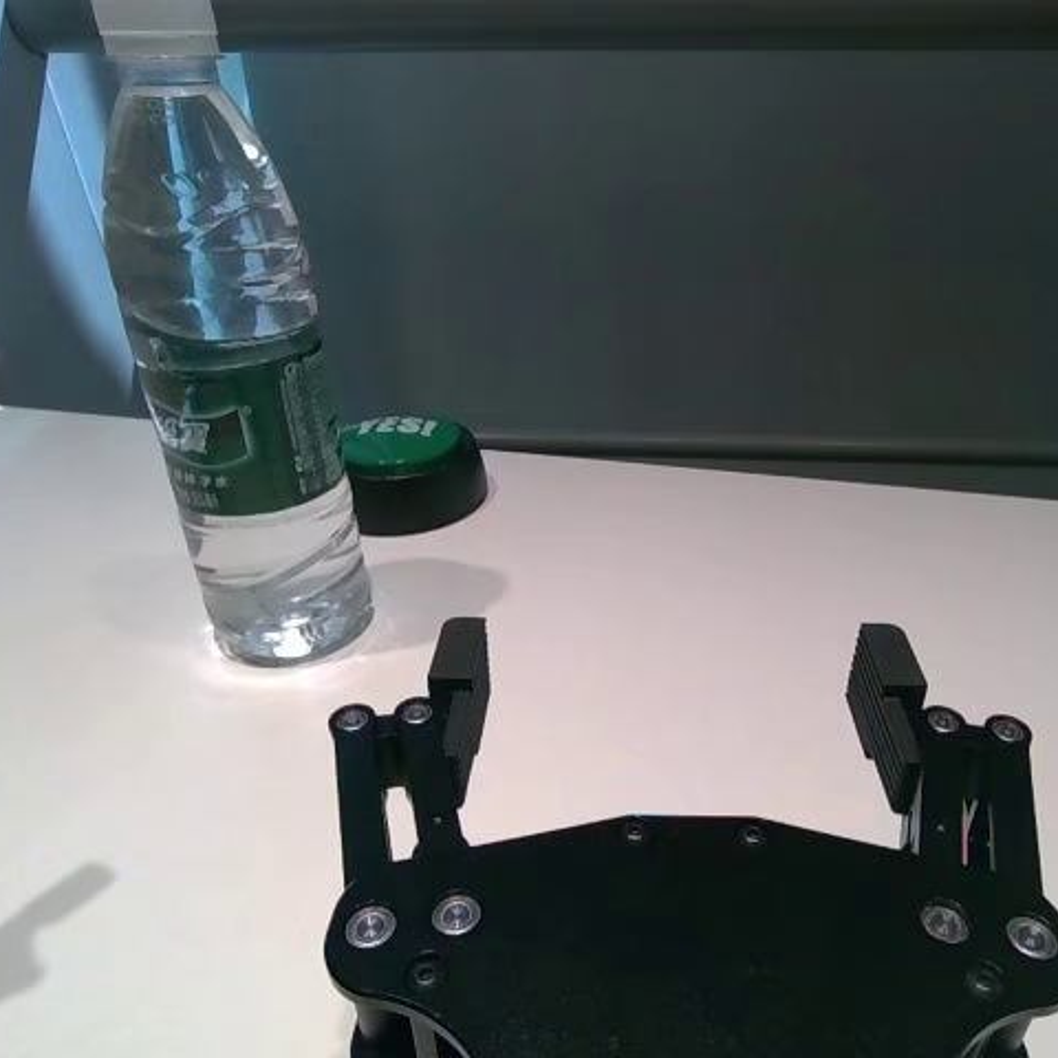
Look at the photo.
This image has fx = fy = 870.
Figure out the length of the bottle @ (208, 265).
20.3 cm.

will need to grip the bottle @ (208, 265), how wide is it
5.7 cm.

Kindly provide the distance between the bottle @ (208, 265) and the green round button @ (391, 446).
17.2 cm.

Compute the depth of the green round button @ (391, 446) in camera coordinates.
42.7 cm.

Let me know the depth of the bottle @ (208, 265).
25.9 cm.

